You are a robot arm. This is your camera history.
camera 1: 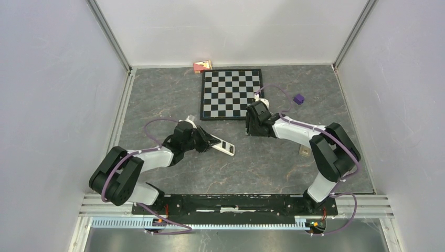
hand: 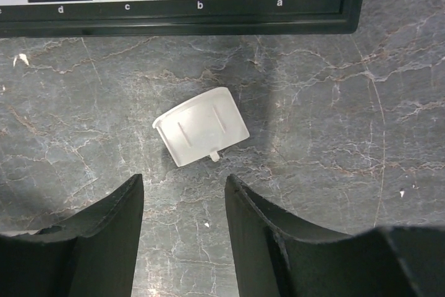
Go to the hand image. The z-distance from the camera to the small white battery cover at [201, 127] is 15.8 cm.
